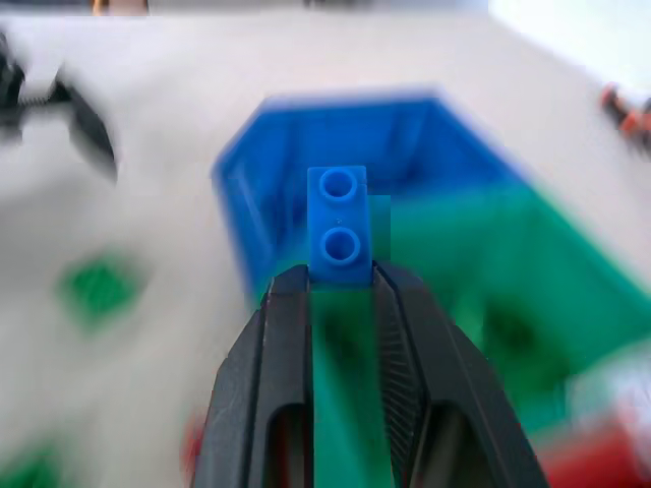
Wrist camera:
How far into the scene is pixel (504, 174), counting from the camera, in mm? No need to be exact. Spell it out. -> two hundred fifty-four millimetres
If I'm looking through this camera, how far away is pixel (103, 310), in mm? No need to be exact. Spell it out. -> two hundred twenty-nine millimetres
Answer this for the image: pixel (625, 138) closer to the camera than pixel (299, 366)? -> no
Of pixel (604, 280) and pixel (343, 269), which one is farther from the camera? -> pixel (604, 280)
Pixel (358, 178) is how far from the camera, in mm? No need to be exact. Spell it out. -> one hundred three millimetres
